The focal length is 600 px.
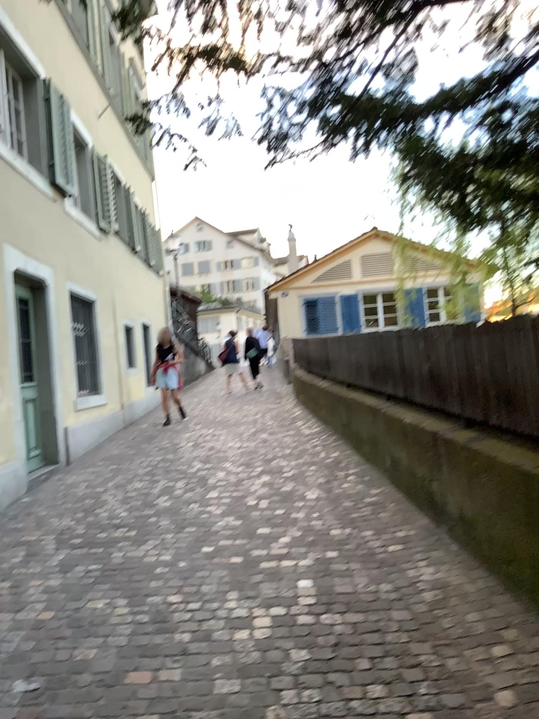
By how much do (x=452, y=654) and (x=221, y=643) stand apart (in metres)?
0.99

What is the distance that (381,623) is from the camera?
109 inches

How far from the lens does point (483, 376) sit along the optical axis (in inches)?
134

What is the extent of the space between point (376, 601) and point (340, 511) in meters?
1.53

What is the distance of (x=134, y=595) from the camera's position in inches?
126

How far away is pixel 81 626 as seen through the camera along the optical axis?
9.47 ft

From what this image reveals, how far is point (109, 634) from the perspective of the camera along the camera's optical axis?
279 cm

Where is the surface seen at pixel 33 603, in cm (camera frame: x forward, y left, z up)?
(316, 124, -133)

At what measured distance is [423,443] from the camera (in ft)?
14.2

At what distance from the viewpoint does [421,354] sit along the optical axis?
4.46m

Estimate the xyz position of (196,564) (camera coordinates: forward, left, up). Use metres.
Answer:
(3.58, 0.43, -1.27)

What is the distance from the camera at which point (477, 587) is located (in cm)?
306

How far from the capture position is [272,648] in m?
2.60

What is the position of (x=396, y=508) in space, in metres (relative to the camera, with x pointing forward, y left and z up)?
(4.50, -0.96, -1.18)

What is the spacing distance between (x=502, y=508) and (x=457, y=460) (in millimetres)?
688
